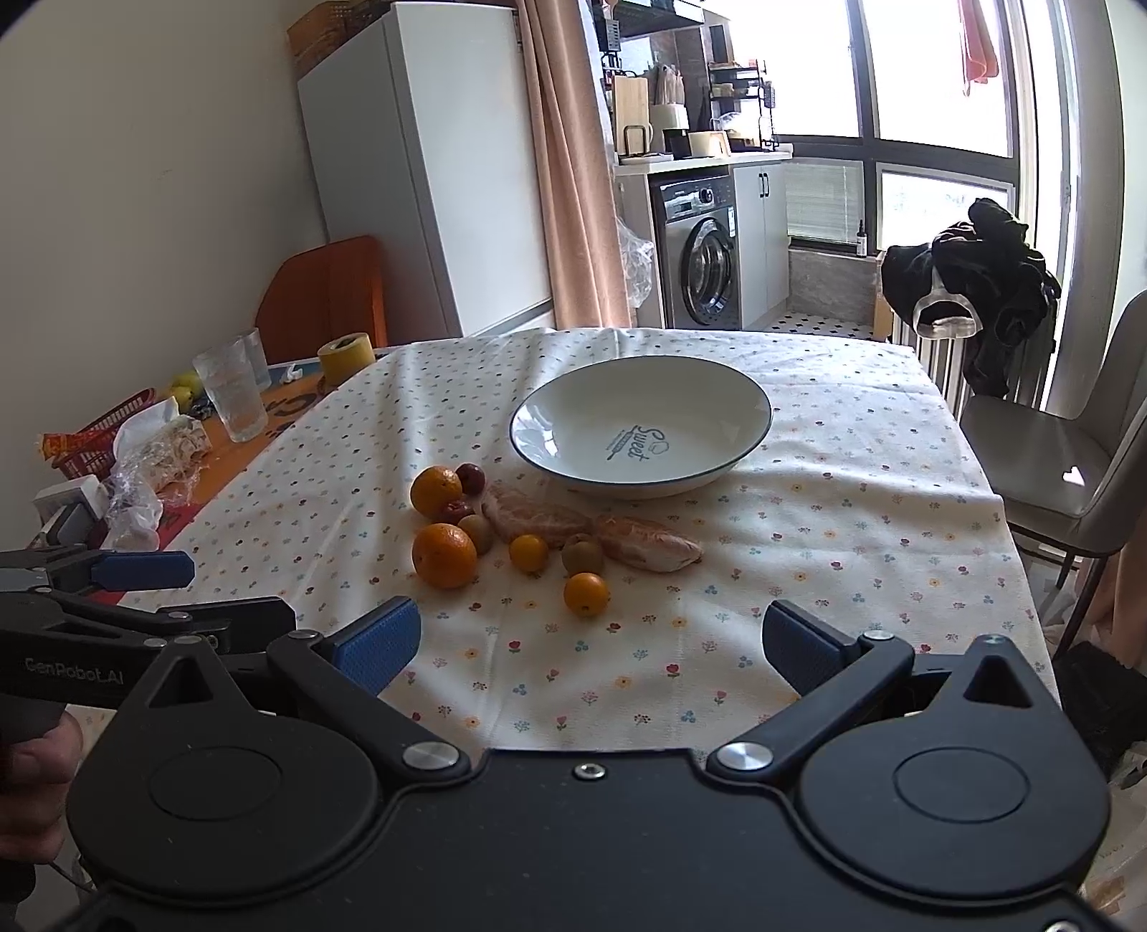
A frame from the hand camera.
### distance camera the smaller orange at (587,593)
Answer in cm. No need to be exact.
29 centimetres

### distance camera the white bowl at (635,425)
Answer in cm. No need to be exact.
46 centimetres

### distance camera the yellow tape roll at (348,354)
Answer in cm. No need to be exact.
68 centimetres

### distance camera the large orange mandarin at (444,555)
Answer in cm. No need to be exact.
32 centimetres

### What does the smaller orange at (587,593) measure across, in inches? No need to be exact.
1 inch

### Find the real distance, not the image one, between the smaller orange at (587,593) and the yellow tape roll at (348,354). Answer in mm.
562 millimetres

